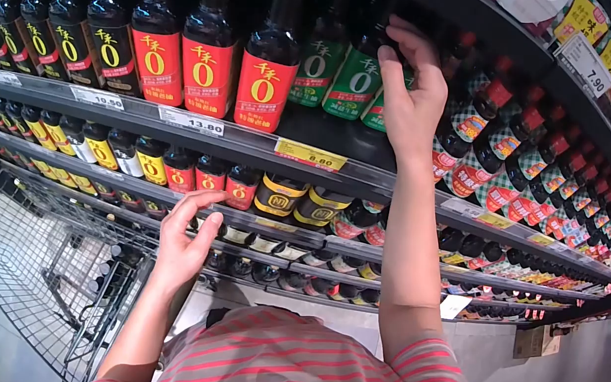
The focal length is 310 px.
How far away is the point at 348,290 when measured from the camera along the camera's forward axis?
117.1cm

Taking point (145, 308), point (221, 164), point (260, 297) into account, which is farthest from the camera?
point (260, 297)

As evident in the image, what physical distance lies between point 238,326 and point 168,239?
6.30 inches

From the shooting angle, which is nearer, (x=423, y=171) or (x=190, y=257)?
(x=423, y=171)

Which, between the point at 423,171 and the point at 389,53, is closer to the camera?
the point at 389,53

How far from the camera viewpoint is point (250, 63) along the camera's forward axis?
0.291 metres

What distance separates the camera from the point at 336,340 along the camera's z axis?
31.9 centimetres

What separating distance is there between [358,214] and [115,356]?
1.631 feet

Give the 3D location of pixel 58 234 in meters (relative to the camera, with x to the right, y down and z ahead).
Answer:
(-0.867, 0.170, 0.812)

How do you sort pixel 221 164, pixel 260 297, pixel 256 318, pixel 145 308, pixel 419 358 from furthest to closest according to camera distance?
pixel 260 297
pixel 221 164
pixel 256 318
pixel 145 308
pixel 419 358

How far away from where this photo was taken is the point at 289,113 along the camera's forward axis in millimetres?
440

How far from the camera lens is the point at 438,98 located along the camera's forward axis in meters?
0.265

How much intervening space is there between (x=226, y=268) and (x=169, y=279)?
0.855 metres

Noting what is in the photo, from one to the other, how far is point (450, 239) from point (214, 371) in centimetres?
55.8

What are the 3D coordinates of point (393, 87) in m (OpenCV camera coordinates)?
(0.089, -0.098, 0.275)

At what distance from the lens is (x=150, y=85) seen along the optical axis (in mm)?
324

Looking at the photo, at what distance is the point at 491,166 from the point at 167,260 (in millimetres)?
467

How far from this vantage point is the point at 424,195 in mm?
317

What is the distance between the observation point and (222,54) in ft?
0.928

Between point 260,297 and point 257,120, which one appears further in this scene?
point 260,297

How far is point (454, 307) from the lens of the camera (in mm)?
1144

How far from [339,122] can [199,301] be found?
3.669 feet

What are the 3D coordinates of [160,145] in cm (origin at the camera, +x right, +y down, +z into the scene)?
(-25.2, -7.9, 48.6)
